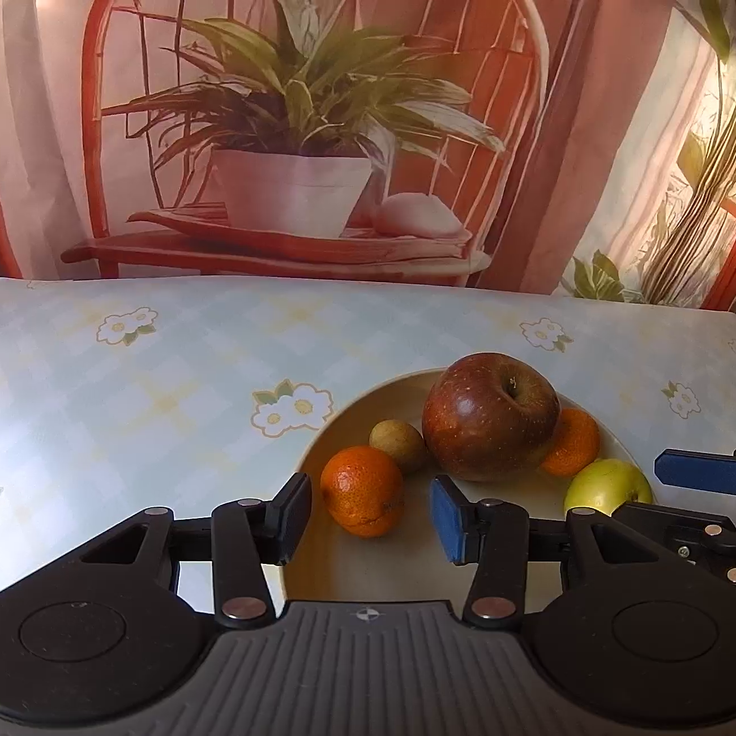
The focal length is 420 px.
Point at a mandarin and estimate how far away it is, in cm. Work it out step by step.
Position in the image: (359, 481)
Endpoints: (361, 446), (361, 536)
Span in the image = 536 - 446 = 90 px
Physical span ≈ 3.8 cm
Depth = focal length * physical span / span in the image = 420 * 3.8 / 90 = 17.7 cm
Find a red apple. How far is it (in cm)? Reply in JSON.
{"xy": [491, 412], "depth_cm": 17.5}
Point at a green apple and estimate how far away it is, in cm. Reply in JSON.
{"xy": [604, 484], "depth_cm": 17.3}
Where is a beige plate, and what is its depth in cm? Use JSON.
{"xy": [334, 565], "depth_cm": 16.9}
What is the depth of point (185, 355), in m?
0.247
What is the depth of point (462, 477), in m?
0.191
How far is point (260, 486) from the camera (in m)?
0.200
